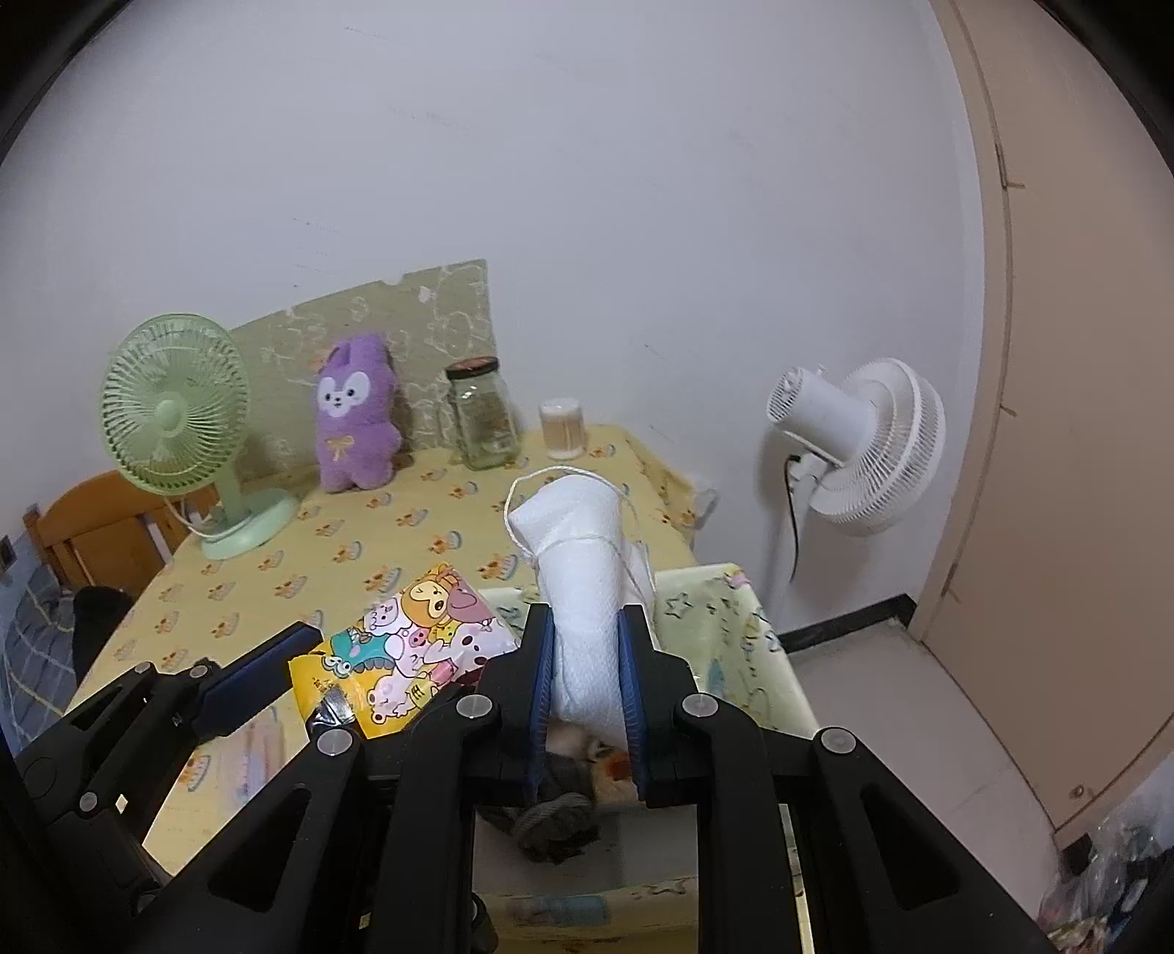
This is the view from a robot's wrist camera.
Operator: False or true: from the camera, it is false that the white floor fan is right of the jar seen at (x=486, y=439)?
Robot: False
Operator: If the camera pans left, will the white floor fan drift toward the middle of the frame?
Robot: No
